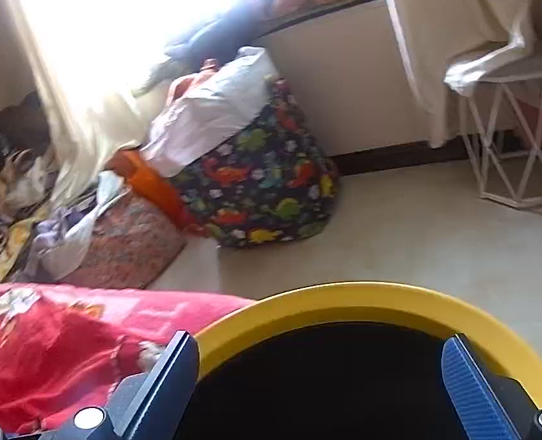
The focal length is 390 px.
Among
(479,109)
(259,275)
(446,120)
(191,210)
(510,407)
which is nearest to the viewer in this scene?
(510,407)

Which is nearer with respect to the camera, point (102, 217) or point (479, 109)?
point (479, 109)

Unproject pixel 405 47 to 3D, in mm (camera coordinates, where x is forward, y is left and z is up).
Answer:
(1003, -370, 501)

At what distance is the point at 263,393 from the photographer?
272mm

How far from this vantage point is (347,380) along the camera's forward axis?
27.0cm

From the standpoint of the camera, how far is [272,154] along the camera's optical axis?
1.176 meters

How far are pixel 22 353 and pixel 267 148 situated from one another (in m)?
0.903

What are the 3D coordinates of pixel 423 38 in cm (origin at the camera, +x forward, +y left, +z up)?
(96.8, -41.5, 52.4)

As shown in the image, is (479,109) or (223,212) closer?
(479,109)

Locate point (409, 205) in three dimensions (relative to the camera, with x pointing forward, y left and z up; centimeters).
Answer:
(122.3, -45.0, 5.0)

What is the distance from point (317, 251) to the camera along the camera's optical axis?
123.7 cm

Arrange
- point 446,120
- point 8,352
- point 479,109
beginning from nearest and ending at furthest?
point 8,352 → point 479,109 → point 446,120

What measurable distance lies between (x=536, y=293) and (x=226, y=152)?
0.910 meters

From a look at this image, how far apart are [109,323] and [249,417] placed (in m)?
0.188

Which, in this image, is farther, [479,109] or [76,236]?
[76,236]

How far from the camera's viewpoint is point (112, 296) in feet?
1.537

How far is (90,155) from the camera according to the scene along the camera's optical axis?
1661 millimetres

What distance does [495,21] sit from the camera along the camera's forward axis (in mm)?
843

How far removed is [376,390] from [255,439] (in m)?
0.102

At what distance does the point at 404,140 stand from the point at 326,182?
331 millimetres

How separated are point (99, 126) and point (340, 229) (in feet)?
3.997

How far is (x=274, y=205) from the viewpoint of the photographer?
48.86 inches

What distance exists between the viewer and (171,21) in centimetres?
174.1
